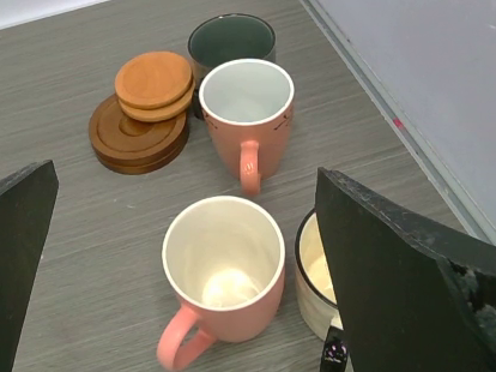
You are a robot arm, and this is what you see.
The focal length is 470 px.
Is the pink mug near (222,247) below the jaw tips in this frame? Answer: yes
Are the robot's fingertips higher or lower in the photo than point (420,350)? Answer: higher
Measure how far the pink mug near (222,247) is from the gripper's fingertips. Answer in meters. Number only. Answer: 0.231
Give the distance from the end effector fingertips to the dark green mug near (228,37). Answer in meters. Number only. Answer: 0.380
